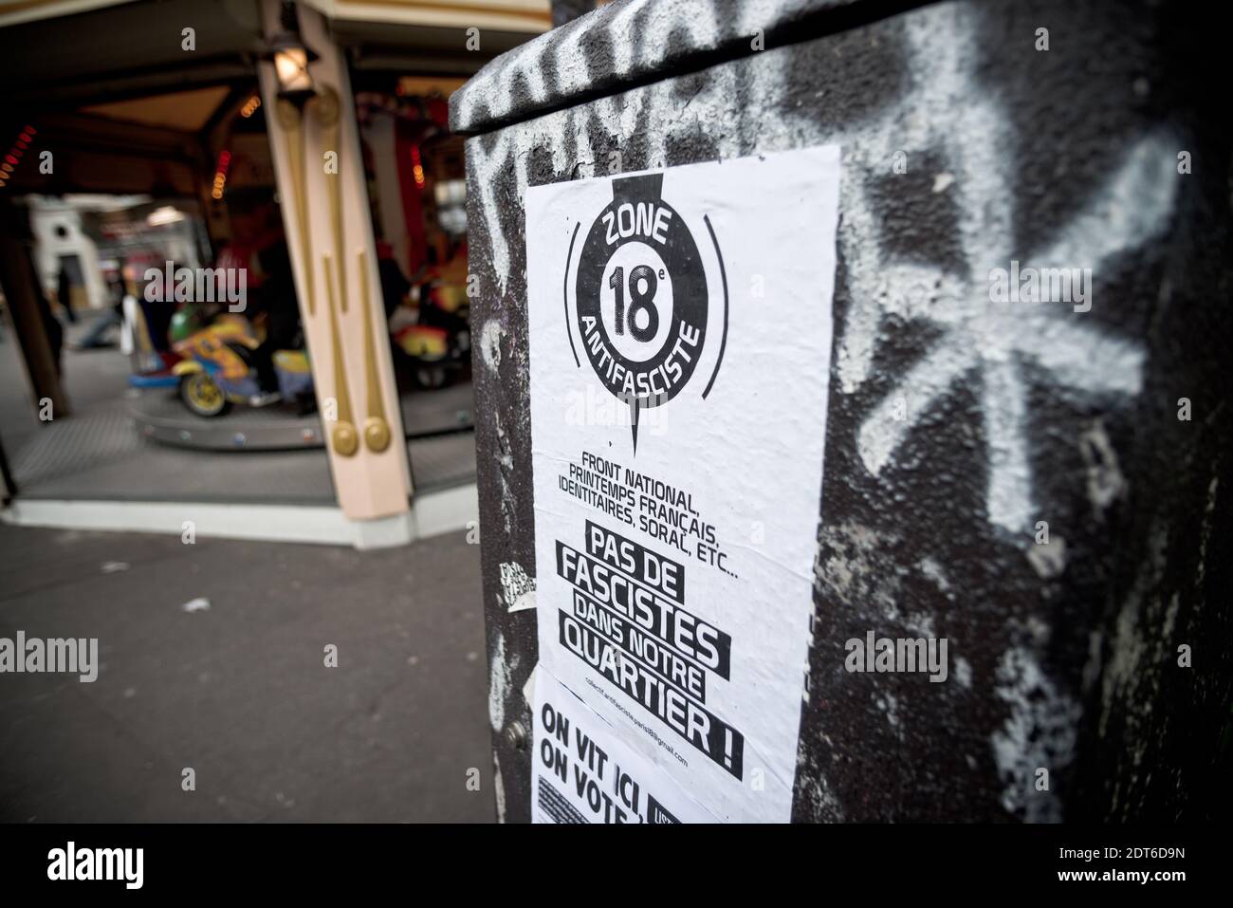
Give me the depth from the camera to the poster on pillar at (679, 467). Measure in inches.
19 inches

